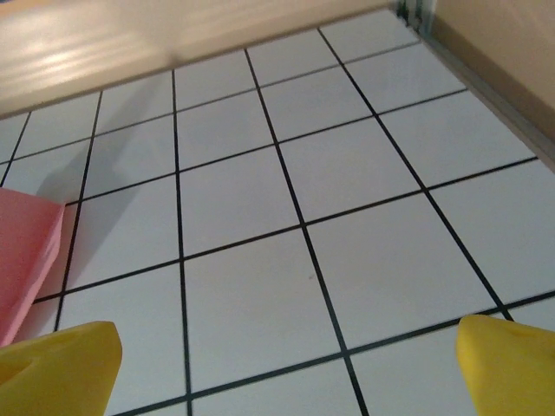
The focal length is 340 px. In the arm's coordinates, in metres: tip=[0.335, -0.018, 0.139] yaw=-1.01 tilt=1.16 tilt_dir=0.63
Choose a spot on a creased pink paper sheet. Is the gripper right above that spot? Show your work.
Creased pink paper sheet: at (29, 218)
Where the gripper would land: below the image
Offset right in the image ≈ -0.239 m
Offset up in the image ≈ 0.155 m
Image right, in the arm's axes = (cos(yaw), sin(yaw)) = (cos(-1.01), sin(-1.01)) = (0.532, -0.847)
Image up, in the arm's axes = (-sin(yaw), cos(yaw)) = (0.847, 0.532)
Move = offset right × image right + offset up × image up = -0.239 × (0.532, -0.847) + 0.155 × (0.847, 0.532) = (0.004, 0.285) m
New position = tip + move = (0.335, -0.018) + (0.004, 0.285) = (0.339, 0.267) m
Length of the move = √(0.004² + 0.285²) = 0.285 m
Lined up (within 0.02 m)? 0.285 ≥ 0.02, so no
